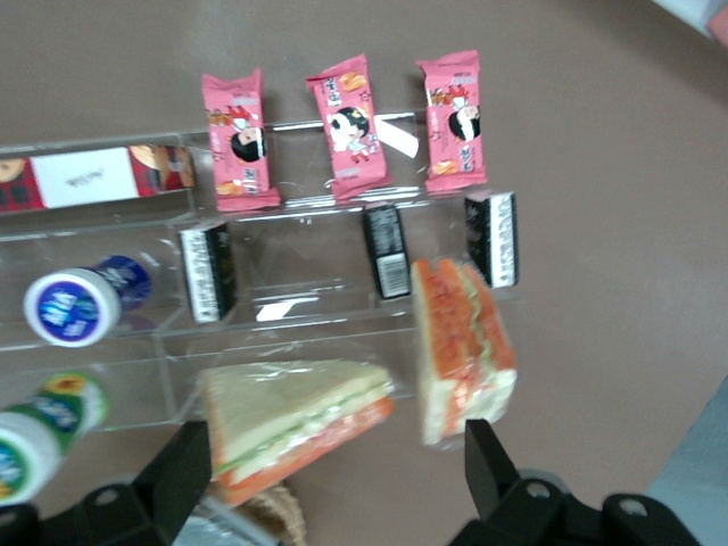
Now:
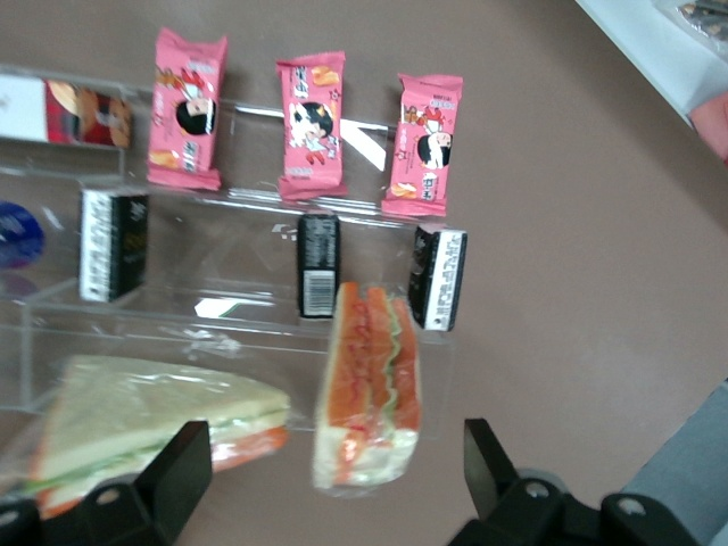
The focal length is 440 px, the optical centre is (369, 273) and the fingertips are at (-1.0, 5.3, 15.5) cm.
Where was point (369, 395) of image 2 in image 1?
[465, 349]
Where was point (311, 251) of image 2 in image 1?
[379, 241]
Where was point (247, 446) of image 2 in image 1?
[362, 418]
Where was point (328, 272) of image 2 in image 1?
[398, 255]
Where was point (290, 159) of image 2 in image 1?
[337, 163]
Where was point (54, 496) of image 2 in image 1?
[237, 474]
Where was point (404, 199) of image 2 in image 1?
[446, 175]
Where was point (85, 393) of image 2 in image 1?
[229, 395]
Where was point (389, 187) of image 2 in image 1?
[429, 167]
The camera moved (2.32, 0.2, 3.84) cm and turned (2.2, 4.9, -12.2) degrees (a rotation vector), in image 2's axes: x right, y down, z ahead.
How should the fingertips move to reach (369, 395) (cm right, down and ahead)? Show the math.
In image 1: (465, 349)
Lens distortion: small
Corrected for the turn = (465, 349) rotated by (-2.2, -4.9, 12.2) degrees = (407, 380)
Disparity in x = 407 - 369 = 38 px
Pixels from centre = 407 - 369 = 38 px
Depth = (focal length · move right - pixels from centre · move ahead) / disparity = (440 · 2.32 - 38 · 3.84) / 38 = (1020.8 - 145.92) / 38 = 874.88 / 38 = 23.0 cm
Right of the camera = (x - centre x) · depth / focal length = (369 - 369) · 23.0 / 440 = 0.0 cm
Down from the camera = (y - centre y) · depth / focal length = (395 - 273) · 23.0 / 440 = 6.4 cm
Offset = (right, down, depth) - fingertips = (0.0, 6.4, 23.0) - (-1.0, 5.3, 15.5) = (1.0, 1.1, 7.5) cm
Between the fingers? no
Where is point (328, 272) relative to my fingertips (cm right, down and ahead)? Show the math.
In image 1: (398, 255)
Lens distortion: small
Corrected for the turn = (398, 255) rotated by (-2.2, -4.9, 12.2) degrees = (362, 274)
Disparity in x = 362 - 328 = 34 px
Pixels from centre = 362 - 369 = -7 px
Depth = (focal length · move right - pixels from centre · move ahead) / disparity = (440 · 2.32 - (-7) · 3.84) / 34 = (1020.8 - (-26.88)) / 34 = 1047.68 / 34 = 30.8 cm
Right of the camera = (x - centre x) · depth / focal length = (328 - 369) · 30.8 / 440 = -2.9 cm
Down from the camera = (y - centre y) · depth / focal length = (272 - 273) · 30.8 / 440 = -0.1 cm
Offset = (right, down, depth) - fingertips = (-2.9, -0.1, 30.8) - (-1.0, 5.3, 15.5) = (-1.9, -5.4, 15.3) cm
Between the fingers? no
